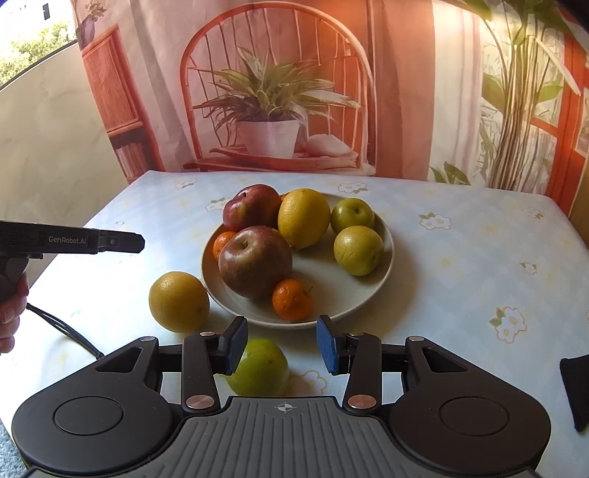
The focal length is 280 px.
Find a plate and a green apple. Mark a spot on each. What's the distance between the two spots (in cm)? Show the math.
Plate: at (338, 292), depth ≈ 25.4 cm
Green apple: at (359, 248), depth ≈ 24.0 cm
Gap in the image plane ≈ 4.5 cm
Depth gap = 25.4 - 24.0 = 1.4 cm
Straight-line distance = sqrt(gap in the image plane^2 + depth gap^2) = sqrt(4.5^2 + 1.4^2) = 4.7 cm
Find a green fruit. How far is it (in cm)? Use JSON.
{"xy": [260, 374], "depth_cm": 15.9}
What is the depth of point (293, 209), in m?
0.271
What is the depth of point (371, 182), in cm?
40.2
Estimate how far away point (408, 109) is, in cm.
40.9
